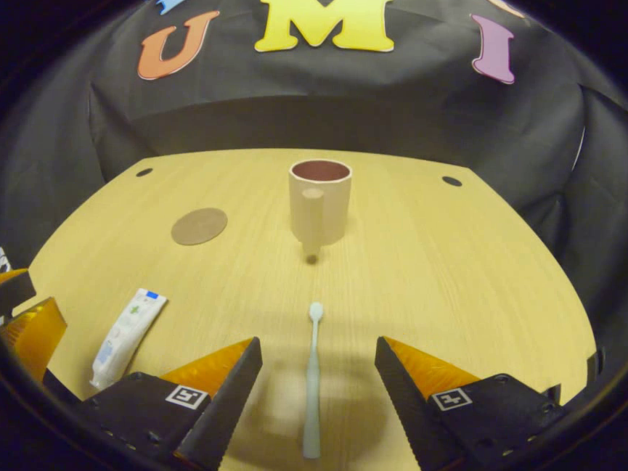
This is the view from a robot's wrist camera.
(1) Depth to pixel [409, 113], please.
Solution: 49.3 cm.
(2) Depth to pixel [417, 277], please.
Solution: 26.0 cm.
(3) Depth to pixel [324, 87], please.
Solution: 47.4 cm.
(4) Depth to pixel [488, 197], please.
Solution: 44.4 cm.
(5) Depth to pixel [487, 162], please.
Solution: 54.3 cm.
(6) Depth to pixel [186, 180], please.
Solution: 46.3 cm.
